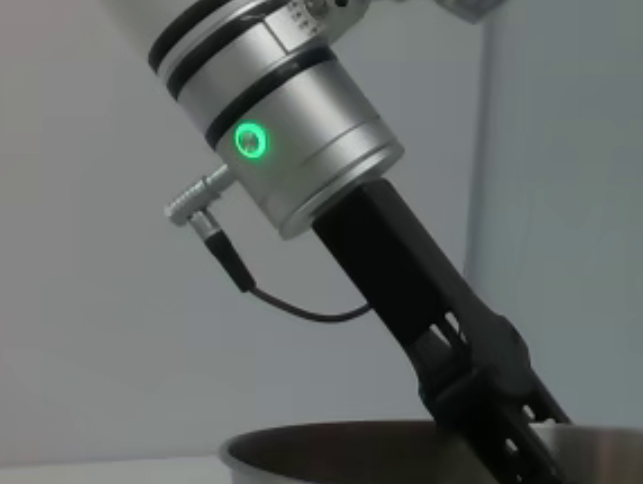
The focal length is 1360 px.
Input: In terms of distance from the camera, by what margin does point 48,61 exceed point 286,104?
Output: 38.2 cm.
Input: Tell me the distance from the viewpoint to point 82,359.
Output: 90.4 cm.
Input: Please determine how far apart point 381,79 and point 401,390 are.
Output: 23.2 cm.
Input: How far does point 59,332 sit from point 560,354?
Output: 34.5 cm.
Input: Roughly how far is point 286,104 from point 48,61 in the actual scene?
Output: 41.8 cm.
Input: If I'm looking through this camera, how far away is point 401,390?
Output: 102.1 cm.
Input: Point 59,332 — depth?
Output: 89.6 cm.
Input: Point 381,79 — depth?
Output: 99.2 cm.
